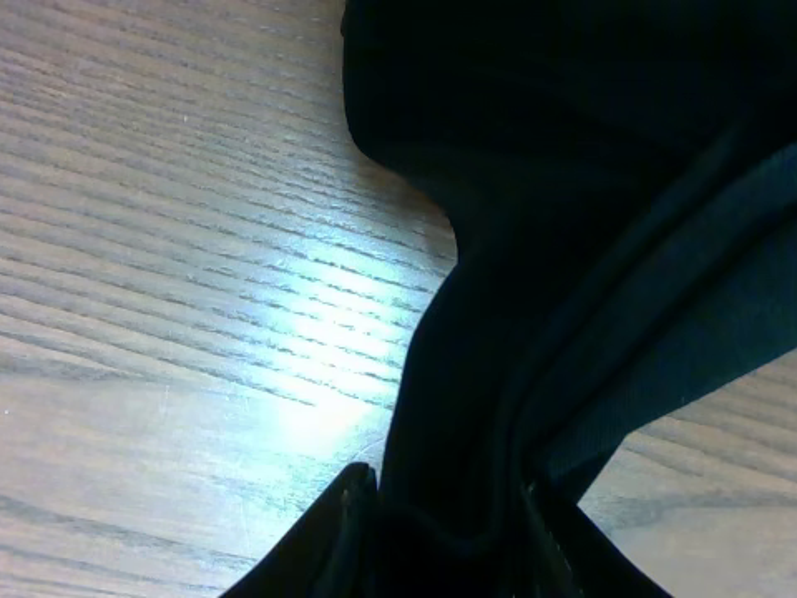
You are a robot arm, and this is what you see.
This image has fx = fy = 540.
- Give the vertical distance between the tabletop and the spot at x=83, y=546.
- 0.0 cm
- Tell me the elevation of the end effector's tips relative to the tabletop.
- 7.8 cm
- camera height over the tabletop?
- 15.7 cm
